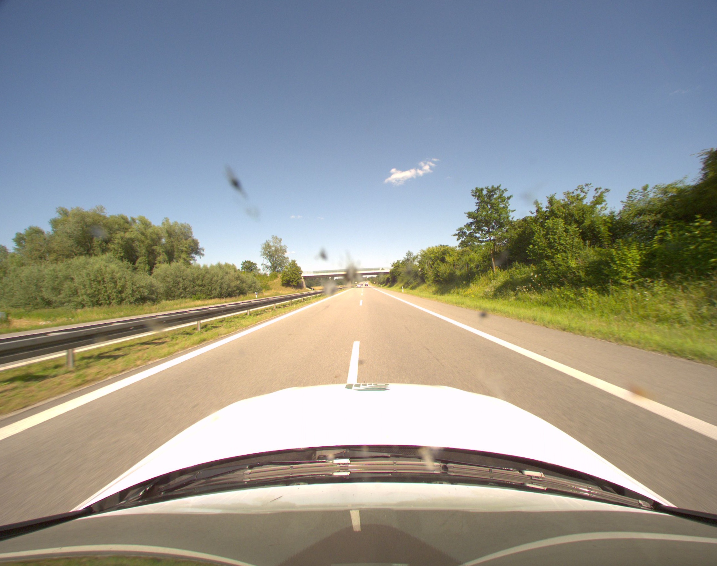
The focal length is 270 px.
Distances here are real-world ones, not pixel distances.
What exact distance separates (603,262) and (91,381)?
59.9 feet

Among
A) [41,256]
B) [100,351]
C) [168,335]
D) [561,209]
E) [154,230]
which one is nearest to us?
[100,351]

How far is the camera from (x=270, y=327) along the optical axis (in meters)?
9.50

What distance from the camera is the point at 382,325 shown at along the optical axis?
951 cm

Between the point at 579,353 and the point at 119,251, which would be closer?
the point at 579,353

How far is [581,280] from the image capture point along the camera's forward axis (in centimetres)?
1364

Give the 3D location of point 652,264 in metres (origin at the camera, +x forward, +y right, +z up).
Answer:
(10.99, 11.83, 0.70)

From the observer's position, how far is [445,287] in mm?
34041

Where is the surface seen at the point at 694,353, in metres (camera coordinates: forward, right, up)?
(5.27, 6.50, -1.39)

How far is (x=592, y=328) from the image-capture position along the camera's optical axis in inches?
312

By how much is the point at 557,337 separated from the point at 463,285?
76.5 ft

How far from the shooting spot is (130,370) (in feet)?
16.3

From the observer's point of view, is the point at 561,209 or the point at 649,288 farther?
the point at 561,209

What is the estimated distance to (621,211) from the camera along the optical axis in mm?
14437

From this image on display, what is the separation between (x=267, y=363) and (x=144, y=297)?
49542 mm

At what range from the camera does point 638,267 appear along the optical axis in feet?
36.3

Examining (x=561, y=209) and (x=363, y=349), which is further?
(x=561, y=209)

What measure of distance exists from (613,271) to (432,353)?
1144 centimetres

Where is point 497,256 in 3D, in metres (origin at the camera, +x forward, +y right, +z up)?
(28.45, 14.22, 2.61)

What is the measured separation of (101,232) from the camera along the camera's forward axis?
67207 mm

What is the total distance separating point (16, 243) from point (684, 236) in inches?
3902

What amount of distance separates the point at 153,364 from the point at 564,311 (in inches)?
595

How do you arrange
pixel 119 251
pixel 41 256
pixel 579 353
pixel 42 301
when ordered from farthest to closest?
pixel 119 251, pixel 41 256, pixel 42 301, pixel 579 353
